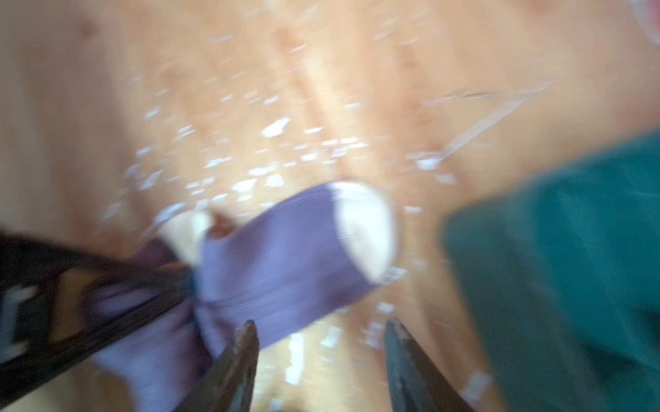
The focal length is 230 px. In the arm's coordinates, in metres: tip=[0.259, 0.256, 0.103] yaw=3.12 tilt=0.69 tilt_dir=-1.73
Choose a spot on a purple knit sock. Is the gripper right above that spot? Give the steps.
Purple knit sock: at (278, 273)
Spot straight below the gripper: (307, 296)
Offset right in the image ≈ -0.021 m
Offset up in the image ≈ 0.017 m
Image right, in the arm's axes = (cos(yaw), sin(yaw)) = (cos(3.12), sin(3.12)) = (-1.000, 0.022)
Image up, in the arm's axes = (-sin(yaw), cos(yaw)) = (-0.022, -1.000)
Move = offset right × image right + offset up × image up = -0.021 × (-1.000, 0.022) + 0.017 × (-0.022, -1.000) = (0.021, -0.017) m
Target = tip + move = (0.259, 0.256) + (0.021, -0.017) = (0.280, 0.239) m
Length of the move = √(0.021² + (-0.017)²) = 0.027 m
Lined up (within 0.02 m)? 0.027 ≥ 0.02, so no
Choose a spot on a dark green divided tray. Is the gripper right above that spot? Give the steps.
Dark green divided tray: at (544, 316)
Spot straight below the gripper: (307, 296)
Offset right in the image ≈ 0.120 m
Offset up in the image ≈ -0.002 m
Image right, in the arm's axes = (cos(yaw), sin(yaw)) = (cos(3.12), sin(3.12)) = (-1.000, 0.022)
Image up, in the arm's axes = (-sin(yaw), cos(yaw)) = (-0.022, -1.000)
Move = offset right × image right + offset up × image up = 0.120 × (-1.000, 0.022) + (-0.002) × (-0.022, -1.000) = (-0.120, 0.005) m
Target = tip + move = (0.259, 0.256) + (-0.120, 0.005) = (0.139, 0.261) m
Length of the move = √((-0.120)² + 0.005²) = 0.120 m
Lined up (within 0.02 m)? 0.120 ≥ 0.02, so no
